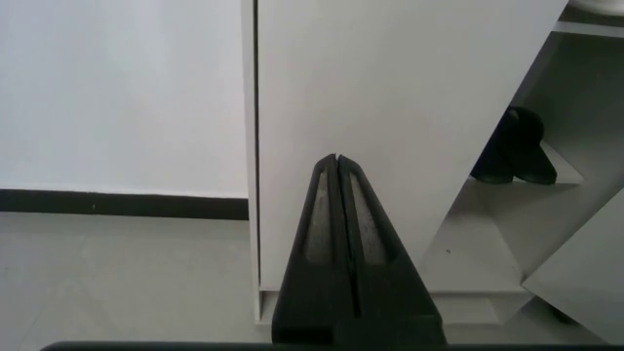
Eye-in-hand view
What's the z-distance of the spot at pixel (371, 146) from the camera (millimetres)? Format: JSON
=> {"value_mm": 327}
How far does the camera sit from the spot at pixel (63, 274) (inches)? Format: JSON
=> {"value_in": 26.0}
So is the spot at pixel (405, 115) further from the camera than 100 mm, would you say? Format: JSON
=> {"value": true}
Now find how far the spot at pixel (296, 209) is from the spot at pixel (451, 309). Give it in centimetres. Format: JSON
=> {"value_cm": 49.3}
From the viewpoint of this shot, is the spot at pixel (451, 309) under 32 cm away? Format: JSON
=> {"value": false}
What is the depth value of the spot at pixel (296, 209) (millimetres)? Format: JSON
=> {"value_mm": 380}
